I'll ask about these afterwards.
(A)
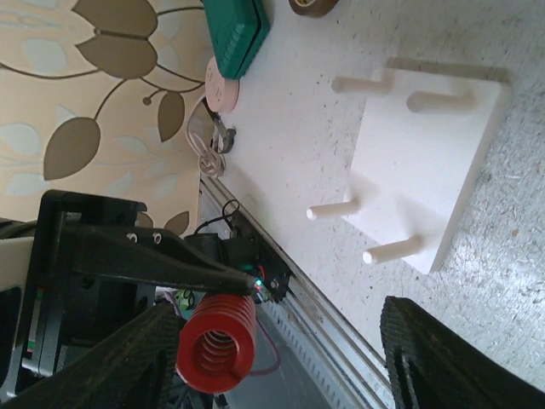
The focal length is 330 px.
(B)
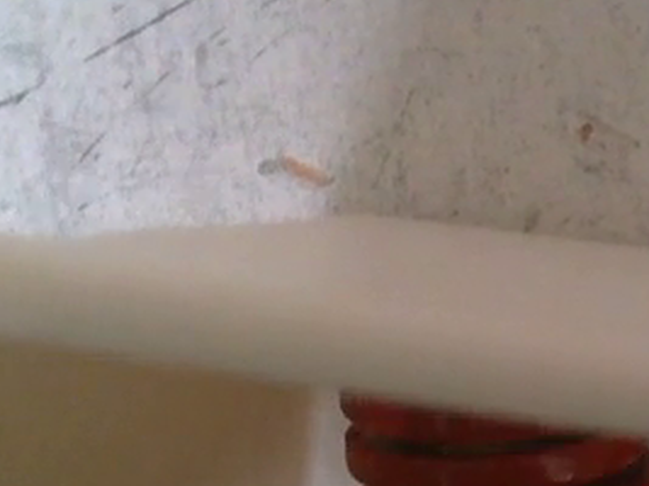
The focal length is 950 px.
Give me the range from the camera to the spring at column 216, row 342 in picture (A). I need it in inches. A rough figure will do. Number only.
6

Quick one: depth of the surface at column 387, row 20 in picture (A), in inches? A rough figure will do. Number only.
12

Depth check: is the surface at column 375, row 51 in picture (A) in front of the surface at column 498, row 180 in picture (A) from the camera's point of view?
No.

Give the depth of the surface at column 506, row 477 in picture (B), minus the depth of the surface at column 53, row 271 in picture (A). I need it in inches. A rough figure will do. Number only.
-3

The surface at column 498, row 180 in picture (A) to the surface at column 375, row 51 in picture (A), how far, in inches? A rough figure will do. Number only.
7

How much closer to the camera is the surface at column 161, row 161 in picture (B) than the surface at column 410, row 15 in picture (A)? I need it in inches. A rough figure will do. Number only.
7

